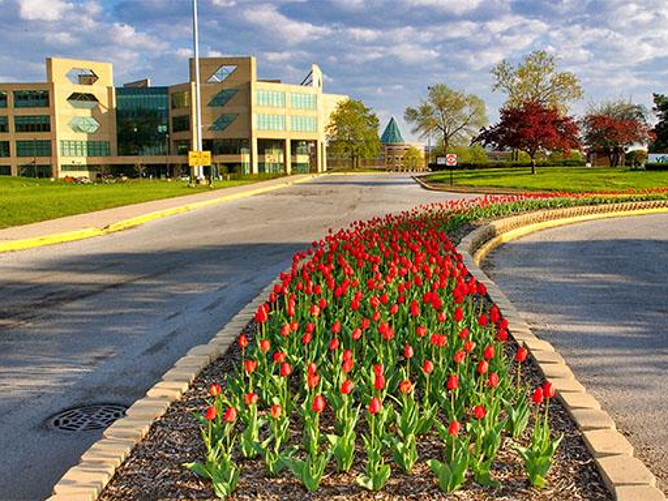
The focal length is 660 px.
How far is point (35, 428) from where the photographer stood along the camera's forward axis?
15.0 ft

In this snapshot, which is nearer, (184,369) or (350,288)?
(184,369)

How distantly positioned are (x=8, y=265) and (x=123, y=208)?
12.1m

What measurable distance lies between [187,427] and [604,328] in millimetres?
5246

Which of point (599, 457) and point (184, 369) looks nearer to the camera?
point (599, 457)

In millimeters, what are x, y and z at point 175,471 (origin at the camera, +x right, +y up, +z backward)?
(-811, -1131, -3397)

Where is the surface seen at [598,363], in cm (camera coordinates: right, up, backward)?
(243, -104, -609)

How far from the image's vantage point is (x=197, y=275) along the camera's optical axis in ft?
34.7

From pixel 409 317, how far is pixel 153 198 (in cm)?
2482

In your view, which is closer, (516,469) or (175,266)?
(516,469)

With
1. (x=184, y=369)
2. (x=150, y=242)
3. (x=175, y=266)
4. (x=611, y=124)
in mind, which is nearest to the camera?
(x=184, y=369)

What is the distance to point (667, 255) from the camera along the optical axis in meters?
13.3

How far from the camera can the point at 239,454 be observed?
3.55 m

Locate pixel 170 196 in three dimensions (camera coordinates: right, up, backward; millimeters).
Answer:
(-7652, 2531, -31046)

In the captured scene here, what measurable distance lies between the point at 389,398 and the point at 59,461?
212 centimetres

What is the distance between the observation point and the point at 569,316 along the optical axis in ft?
26.4

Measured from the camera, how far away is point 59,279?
33.4ft

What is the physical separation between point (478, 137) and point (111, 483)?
49559 mm

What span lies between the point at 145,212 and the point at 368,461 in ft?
63.8

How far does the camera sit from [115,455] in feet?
11.4

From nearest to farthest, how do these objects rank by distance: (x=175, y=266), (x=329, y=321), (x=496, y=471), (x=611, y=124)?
(x=496, y=471) < (x=329, y=321) < (x=175, y=266) < (x=611, y=124)

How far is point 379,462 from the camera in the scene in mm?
3352

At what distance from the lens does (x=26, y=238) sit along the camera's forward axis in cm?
1445
